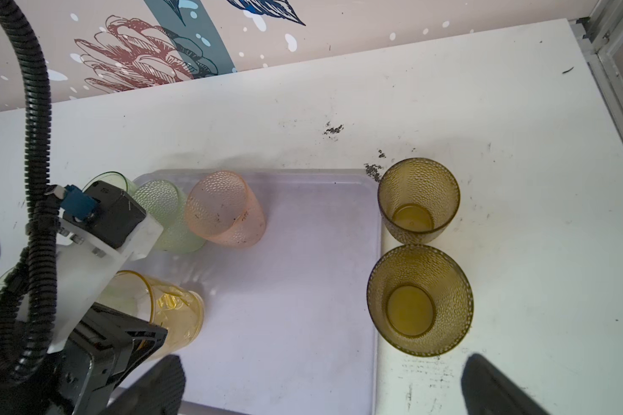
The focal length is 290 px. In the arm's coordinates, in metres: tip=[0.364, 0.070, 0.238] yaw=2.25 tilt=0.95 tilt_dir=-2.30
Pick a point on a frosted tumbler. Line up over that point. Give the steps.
Frosted tumbler: at (216, 215)
Where the gripper would land: (370, 360)
Gap right in the image ≈ -0.176 m
Gap up in the image ≈ 0.151 m
Image right, in the arm's axes = (cos(yaw), sin(yaw)) = (cos(2.25), sin(2.25)) = (-0.628, 0.778)
Image up, in the arm's axes = (-sin(yaw), cos(yaw)) = (-0.778, -0.628)
Move = gap right × image right + gap up × image up = -0.176 × (-0.628, 0.778) + 0.151 × (-0.778, -0.628) = (-0.007, -0.232) m
Goal = tip + move = (0.364, 0.070) + (-0.007, -0.232) = (0.357, -0.162) m
Length of the move = √((-0.007)² + (-0.232)²) = 0.232 m
Lined up before the move (within 0.02 m)? 0.232 ≥ 0.02, so no
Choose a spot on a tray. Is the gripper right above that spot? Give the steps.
Tray: at (278, 360)
Where the gripper would land: (370, 360)
Gap right in the image ≈ -0.097 m
Gap up in the image ≈ 0.000 m
Image right, in the arm's axes = (cos(yaw), sin(yaw)) = (cos(2.25), sin(2.25)) = (-0.628, 0.778)
Image up, in the arm's axes = (-sin(yaw), cos(yaw)) = (-0.778, -0.628)
Move = gap right × image right + gap up × image up = -0.097 × (-0.628, 0.778) + 0.000 × (-0.778, -0.628) = (0.061, -0.075) m
Goal = tip + move = (0.364, 0.070) + (0.061, -0.075) = (0.425, -0.005) m
Length of the move = √(0.061² + (-0.075)²) = 0.097 m
Lined up (within 0.02 m)? 0.097 ≥ 0.02, so no
